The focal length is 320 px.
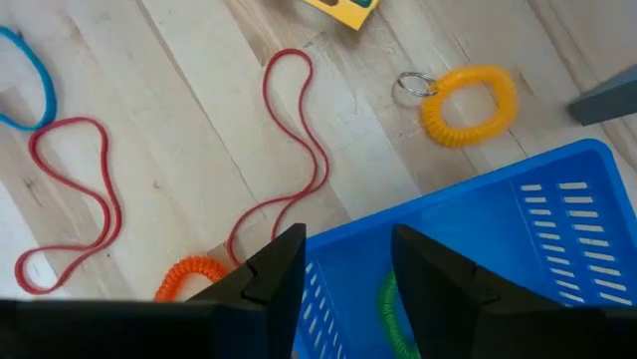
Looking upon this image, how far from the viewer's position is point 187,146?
19.9 centimetres

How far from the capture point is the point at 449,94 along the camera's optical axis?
19.3 centimetres

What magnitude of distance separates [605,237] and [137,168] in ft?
0.824

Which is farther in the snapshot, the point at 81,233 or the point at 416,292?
the point at 81,233

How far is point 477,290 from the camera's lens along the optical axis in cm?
6.2

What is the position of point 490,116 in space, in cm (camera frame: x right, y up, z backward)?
(10.2, 3.9, -19.3)

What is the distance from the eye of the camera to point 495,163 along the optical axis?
0.632 feet

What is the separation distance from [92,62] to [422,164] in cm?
21.4

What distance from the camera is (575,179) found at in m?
0.150

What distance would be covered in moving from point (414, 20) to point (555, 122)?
0.104m

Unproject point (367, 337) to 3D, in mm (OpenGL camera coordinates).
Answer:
(29, -93, -193)

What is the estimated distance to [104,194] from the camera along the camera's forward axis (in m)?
0.200

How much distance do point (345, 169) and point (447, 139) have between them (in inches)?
2.42

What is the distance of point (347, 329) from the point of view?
19.3 cm

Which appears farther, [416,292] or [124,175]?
[124,175]

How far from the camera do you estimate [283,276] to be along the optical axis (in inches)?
2.73

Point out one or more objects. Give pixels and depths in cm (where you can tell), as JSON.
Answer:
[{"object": "blue plastic basket", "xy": [518, 239], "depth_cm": 19.0}, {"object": "green coiled band", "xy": [391, 318]}]

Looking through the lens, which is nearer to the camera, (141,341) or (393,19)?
(141,341)
